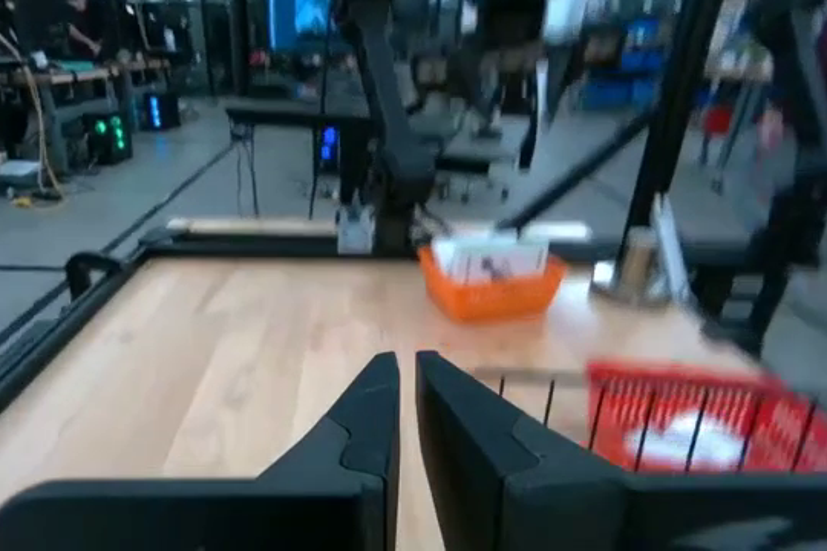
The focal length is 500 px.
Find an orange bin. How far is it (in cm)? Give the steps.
Pixel: (516, 297)
Opposite edges: (425, 283), (555, 292)
Span in pixels = √((555 - 425)² + (292 - 283)²) = 130 px
Physical span ≈ 15.2 cm
Distance from the camera = focal length × physical span / span in pixels = 500 × 15.2 / 130 = 58.5 cm
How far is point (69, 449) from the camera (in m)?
0.389
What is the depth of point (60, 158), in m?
3.872
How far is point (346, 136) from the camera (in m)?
1.205
